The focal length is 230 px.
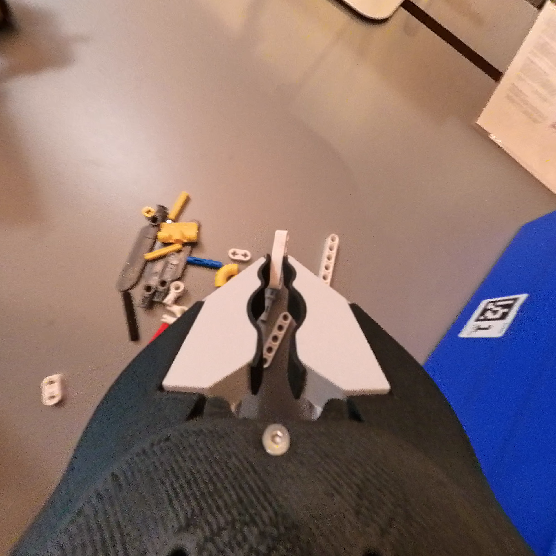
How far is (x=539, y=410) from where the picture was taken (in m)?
0.096

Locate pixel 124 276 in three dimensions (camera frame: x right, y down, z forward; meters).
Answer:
(-0.100, -0.001, 0.152)

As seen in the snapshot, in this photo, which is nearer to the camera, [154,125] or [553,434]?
[553,434]

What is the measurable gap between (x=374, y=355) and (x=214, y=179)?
0.547ft

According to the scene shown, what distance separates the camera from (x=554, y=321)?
0.122 metres

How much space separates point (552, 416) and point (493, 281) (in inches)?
5.30

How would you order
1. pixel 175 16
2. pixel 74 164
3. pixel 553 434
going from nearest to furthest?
pixel 553 434
pixel 74 164
pixel 175 16

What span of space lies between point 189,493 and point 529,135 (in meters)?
0.412

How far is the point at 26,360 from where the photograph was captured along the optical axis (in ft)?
0.441

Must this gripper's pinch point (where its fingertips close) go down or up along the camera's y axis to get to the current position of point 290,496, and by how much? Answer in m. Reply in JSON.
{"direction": "down", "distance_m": 0.054}

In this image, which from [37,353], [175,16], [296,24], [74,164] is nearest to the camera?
[37,353]

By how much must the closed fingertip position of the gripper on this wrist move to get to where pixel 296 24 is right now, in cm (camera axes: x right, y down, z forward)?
(1.9, -23.6, 7.8)

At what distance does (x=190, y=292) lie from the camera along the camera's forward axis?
160mm

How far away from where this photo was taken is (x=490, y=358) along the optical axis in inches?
5.34

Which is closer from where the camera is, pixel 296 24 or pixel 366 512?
pixel 366 512

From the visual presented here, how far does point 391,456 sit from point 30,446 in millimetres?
185

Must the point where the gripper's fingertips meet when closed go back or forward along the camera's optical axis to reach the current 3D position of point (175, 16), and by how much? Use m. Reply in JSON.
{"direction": "forward", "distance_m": 0.053}

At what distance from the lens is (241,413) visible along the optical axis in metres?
0.150

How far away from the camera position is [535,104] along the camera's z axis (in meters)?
0.269

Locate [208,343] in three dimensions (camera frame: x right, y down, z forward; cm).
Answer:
(-2.3, 2.1, 7.7)

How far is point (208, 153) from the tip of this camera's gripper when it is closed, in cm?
10.5

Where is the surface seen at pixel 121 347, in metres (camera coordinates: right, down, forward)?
(-0.097, 0.043, 0.145)

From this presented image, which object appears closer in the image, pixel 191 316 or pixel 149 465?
pixel 149 465

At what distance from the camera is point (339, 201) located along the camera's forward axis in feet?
0.646

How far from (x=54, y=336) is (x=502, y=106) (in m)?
0.459

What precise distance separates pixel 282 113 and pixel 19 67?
0.196m

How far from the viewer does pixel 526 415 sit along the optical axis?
9.8cm
